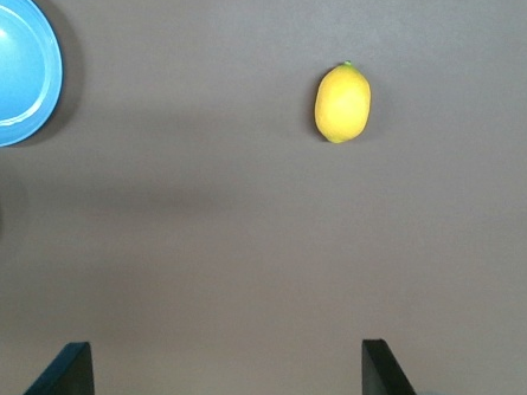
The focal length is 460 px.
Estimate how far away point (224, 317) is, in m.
0.618
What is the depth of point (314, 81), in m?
0.549
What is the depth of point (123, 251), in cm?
60.0
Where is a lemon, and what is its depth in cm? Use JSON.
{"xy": [344, 96], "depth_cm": 49.8}
